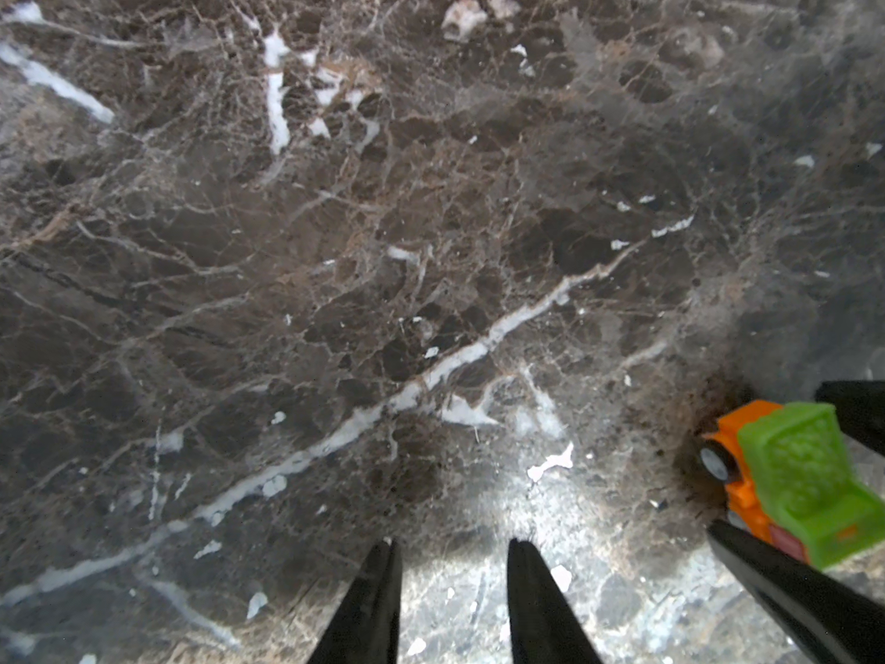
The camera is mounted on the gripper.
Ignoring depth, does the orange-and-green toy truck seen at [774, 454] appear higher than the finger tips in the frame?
Yes.
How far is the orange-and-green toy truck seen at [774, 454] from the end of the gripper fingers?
3.8 inches.
